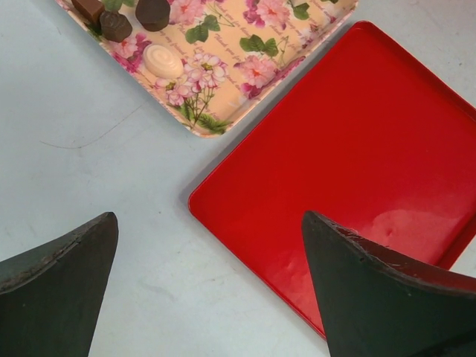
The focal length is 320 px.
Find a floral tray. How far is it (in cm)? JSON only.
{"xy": [241, 41], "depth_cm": 30.1}
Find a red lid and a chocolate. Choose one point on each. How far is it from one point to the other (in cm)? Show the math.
Red lid: at (372, 150), depth ≈ 28.9 cm
Chocolate: at (152, 18), depth ≈ 29.0 cm
Offset in the image plane ≈ 23.4 cm
Depth offset = 29.0 - 28.9 = 0.1 cm
Straight-line distance = sqrt(offset in the image plane^2 + depth offset^2) = sqrt(23.4^2 + 0.1^2) = 23.4 cm
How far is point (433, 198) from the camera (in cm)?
28.4
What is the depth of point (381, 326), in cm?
7.9
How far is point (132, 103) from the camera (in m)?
0.29
